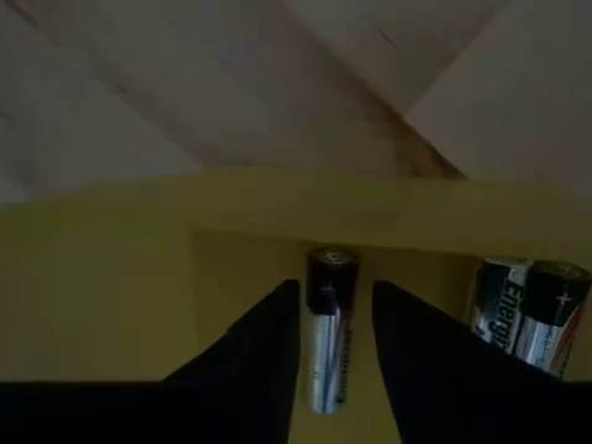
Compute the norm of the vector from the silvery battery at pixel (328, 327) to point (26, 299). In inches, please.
4.3

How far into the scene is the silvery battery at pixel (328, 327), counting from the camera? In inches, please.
4.1

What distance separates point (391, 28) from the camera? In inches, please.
3.8

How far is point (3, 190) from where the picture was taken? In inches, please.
5.2

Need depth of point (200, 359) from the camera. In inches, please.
2.4

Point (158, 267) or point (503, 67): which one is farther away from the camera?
point (158, 267)

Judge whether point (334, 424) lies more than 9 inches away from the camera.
Nope.

